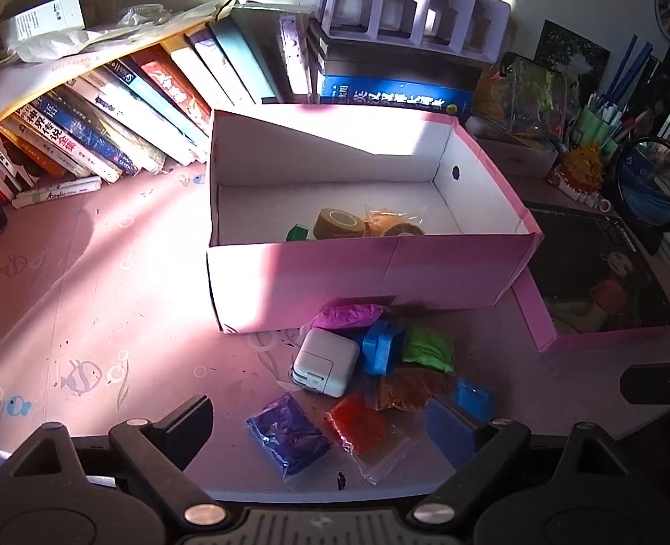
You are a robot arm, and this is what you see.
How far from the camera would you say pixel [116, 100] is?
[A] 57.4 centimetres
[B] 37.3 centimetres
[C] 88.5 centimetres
B
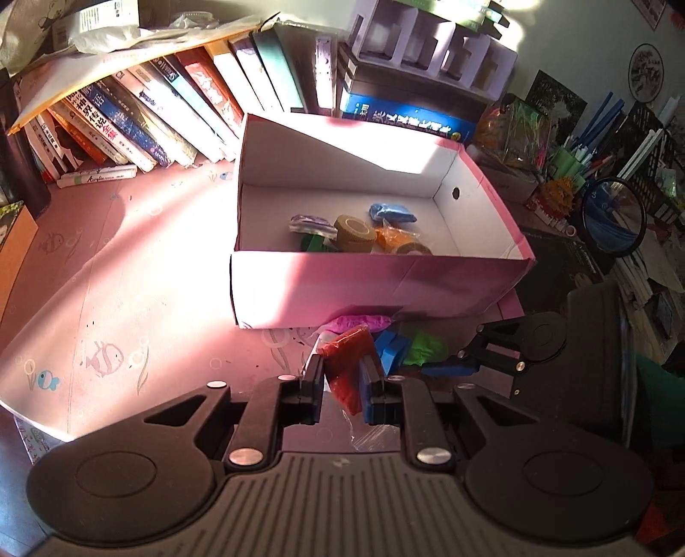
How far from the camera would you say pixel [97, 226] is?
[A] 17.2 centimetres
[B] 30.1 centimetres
B
